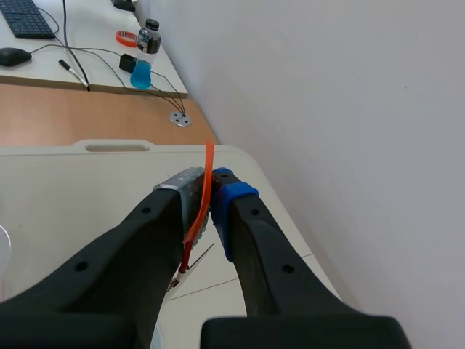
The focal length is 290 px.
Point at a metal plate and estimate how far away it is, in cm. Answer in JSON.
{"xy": [182, 120], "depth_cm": 95.3}
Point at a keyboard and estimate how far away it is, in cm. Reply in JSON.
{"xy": [26, 22], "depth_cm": 92.6}
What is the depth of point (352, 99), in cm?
56.2
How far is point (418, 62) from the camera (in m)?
0.463
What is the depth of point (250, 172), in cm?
58.0
